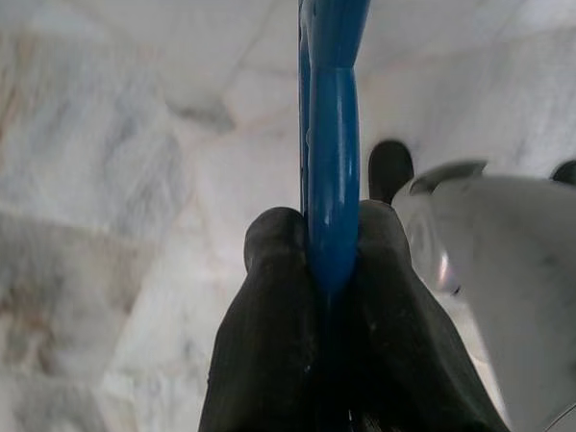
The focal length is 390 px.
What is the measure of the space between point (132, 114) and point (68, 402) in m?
0.57

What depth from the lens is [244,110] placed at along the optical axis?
617 millimetres

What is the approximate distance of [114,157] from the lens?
0.65 meters

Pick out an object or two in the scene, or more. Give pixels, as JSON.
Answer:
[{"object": "blue plastic hanger", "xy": [332, 125]}]

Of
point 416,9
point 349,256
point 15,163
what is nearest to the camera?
point 349,256

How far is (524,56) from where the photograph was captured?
1.851 feet

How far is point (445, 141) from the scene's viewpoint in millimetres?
594

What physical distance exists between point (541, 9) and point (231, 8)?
18.04 inches

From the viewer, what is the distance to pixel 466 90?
579 millimetres

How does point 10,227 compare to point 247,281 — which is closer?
point 247,281

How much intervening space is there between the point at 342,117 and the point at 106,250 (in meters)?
0.71

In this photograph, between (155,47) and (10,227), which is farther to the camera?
(10,227)

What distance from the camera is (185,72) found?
615 mm

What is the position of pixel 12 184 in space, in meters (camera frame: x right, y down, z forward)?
(-0.494, -0.057, 0.682)

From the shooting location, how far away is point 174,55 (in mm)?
611

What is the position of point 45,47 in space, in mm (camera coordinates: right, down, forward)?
(-404, -281, 634)

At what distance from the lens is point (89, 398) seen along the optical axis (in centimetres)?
74.7

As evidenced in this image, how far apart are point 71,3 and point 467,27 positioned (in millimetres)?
623
